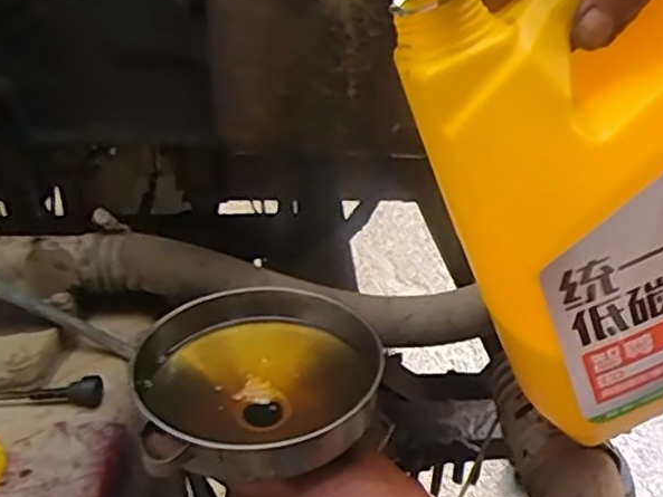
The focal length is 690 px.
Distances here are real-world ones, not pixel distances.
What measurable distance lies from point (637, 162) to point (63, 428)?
13.87 inches

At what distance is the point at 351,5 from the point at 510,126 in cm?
16.2

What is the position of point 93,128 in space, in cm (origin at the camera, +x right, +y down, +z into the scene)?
(-17.1, -8.6, 52.2)

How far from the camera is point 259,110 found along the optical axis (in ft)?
1.496

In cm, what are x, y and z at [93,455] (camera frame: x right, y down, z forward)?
(-13.5, 11.8, 40.7)

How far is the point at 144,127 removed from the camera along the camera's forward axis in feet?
1.713

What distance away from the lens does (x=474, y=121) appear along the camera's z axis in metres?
0.316

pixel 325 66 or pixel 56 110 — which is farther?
pixel 56 110

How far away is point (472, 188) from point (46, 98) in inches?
12.95

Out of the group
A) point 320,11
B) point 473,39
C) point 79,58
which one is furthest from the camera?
point 79,58

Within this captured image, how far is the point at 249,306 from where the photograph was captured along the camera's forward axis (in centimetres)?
45.1

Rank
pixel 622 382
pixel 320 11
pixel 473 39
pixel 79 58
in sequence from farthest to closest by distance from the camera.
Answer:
pixel 79 58 → pixel 320 11 → pixel 622 382 → pixel 473 39

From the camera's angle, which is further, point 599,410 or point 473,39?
point 599,410

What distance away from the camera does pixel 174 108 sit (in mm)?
515

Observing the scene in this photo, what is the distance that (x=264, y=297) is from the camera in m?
0.452

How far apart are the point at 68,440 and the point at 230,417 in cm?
9.8

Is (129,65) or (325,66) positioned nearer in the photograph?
(325,66)

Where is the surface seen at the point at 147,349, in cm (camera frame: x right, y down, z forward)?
(-10.5, 5.8, 41.0)

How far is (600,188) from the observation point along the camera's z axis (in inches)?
12.74

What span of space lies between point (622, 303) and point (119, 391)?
310 millimetres

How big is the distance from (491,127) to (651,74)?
88mm

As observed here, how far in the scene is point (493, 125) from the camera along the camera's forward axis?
0.316m

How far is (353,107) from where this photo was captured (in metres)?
0.464
